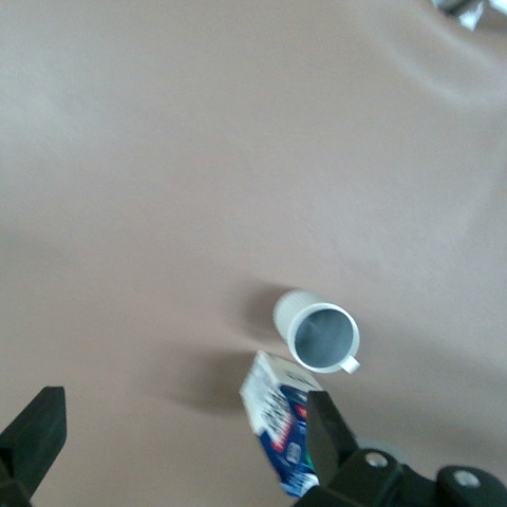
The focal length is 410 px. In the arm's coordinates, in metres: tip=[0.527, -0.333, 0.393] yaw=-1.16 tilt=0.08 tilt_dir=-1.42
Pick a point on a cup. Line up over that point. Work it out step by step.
Cup: at (320, 333)
Spot straight below the gripper: (182, 272)
Error right in the image ≈ 0.190 m
Error up in the image ≈ -0.089 m
Image right, in the arm's axes = (cos(yaw), sin(yaw)) = (cos(-1.16), sin(-1.16)) = (0.399, -0.917)
Image up, in the arm's axes = (-sin(yaw), cos(yaw)) = (0.917, 0.399)
Move = error right × image right + error up × image up = 0.190 × (0.399, -0.917) + (-0.089) × (0.917, 0.399) = (-0.006, -0.210) m
New position = tip + move = (0.527, -0.333) + (-0.006, -0.210) = (0.521, -0.543) m
Length of the move = √((-0.006)² + (-0.210)²) = 0.210 m
Lined up already (within 0.02 m)? 0.210 ≥ 0.02, so no
